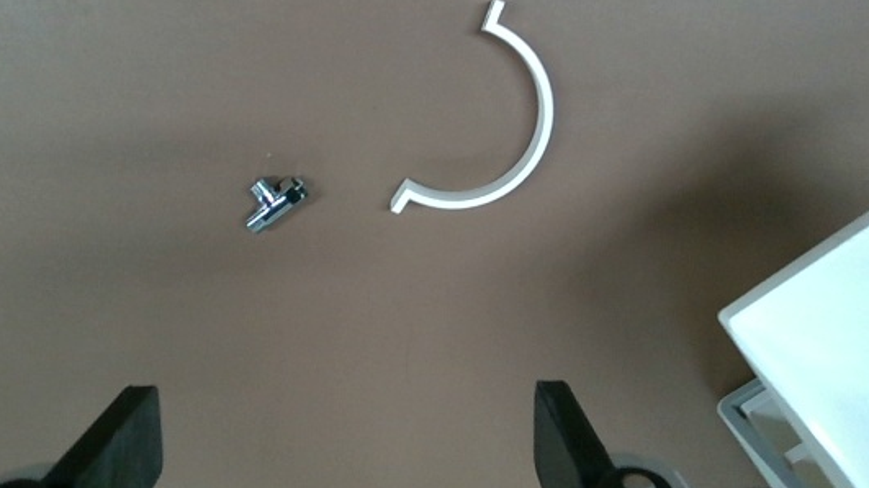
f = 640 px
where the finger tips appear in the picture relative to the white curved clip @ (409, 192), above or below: below
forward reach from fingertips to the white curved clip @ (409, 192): 378 millimeters
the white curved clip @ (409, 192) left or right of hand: right
